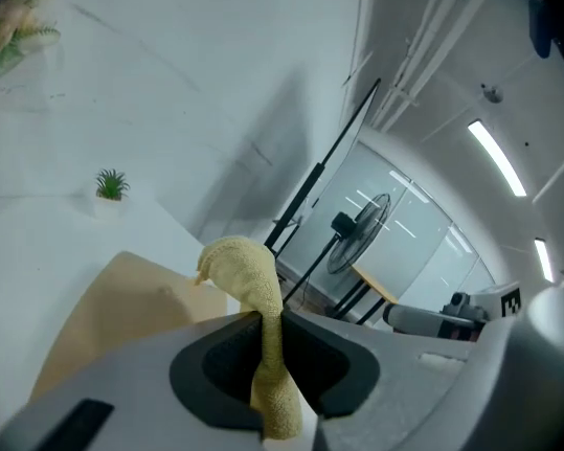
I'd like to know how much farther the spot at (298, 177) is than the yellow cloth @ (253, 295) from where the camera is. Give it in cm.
171.3 cm more distance.
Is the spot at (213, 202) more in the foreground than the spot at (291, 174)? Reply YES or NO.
YES
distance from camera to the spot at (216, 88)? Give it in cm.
Looks like 33.3 cm.
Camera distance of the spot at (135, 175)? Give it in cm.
29.1 cm, roughly.
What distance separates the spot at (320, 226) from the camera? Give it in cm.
264.4 cm from the camera.
